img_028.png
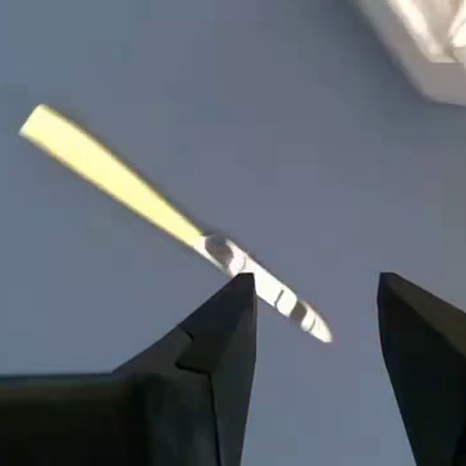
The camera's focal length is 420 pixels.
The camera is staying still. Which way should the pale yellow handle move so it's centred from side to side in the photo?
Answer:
Right
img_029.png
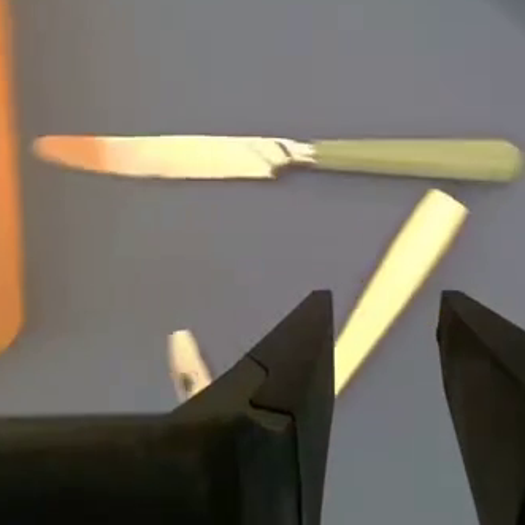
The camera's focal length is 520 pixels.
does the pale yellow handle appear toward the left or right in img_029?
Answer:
Right
